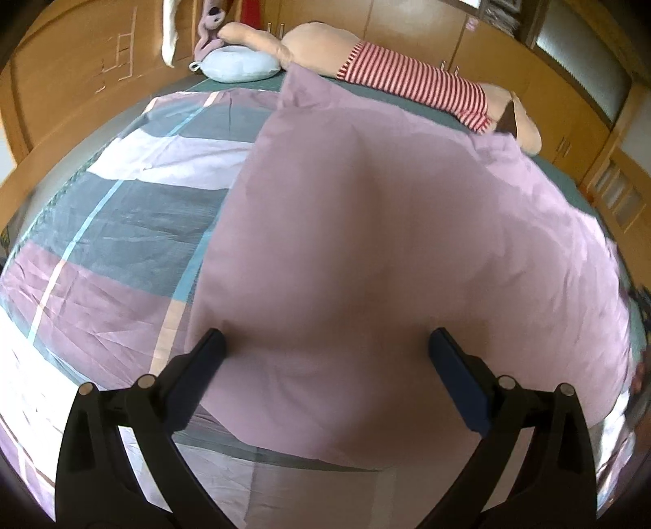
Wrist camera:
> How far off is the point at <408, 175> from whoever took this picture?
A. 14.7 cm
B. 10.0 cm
A
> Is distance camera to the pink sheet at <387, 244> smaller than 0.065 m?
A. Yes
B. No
B
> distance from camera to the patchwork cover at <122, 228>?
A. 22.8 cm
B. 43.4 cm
A
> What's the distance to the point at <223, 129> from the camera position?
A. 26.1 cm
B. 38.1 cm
B
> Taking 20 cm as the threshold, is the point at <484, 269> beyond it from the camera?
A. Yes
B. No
B
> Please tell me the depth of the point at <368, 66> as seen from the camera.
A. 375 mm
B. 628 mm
B
